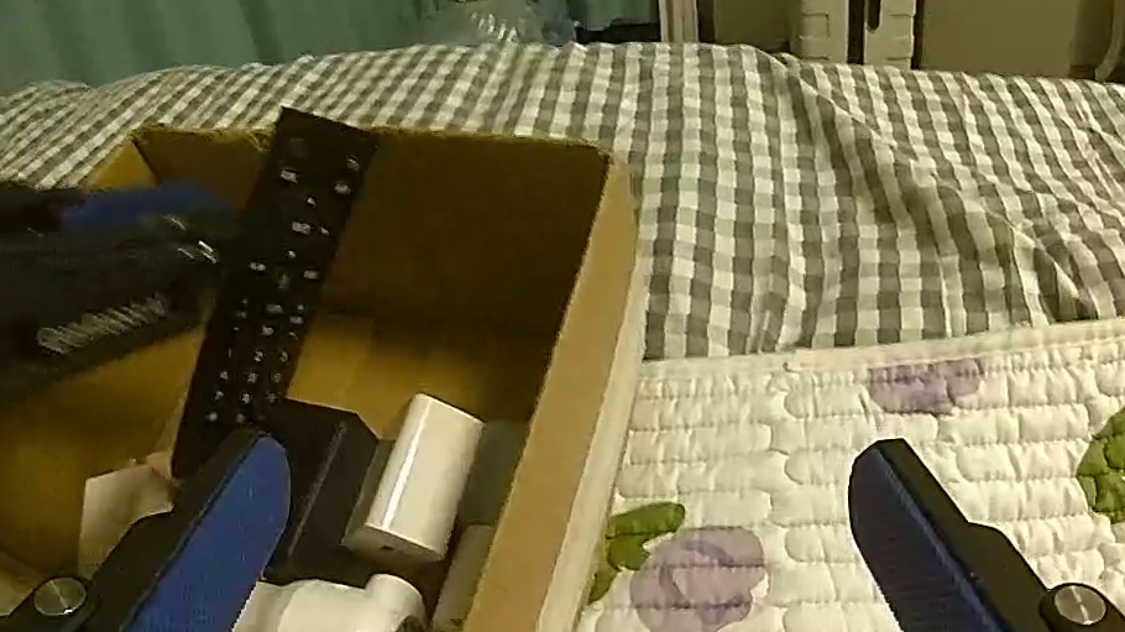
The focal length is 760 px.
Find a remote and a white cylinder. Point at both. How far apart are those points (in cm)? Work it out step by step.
Remote: at (277, 290), depth ≈ 25.2 cm
White cylinder: at (425, 475), depth ≈ 23.0 cm
Difference across the image ≈ 8.0 cm
Depth difference = 25.2 − 23.0 = 2.2 cm
Total distance = √(difference across the image² + depth difference²) = √(8.0² + 2.2²) = 8.3 cm
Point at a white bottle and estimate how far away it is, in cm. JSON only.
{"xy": [326, 630], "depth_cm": 19.7}
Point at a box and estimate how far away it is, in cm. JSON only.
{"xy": [561, 388], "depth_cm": 18.6}
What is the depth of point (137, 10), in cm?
122.4
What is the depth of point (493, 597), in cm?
14.9
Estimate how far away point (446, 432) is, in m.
0.241
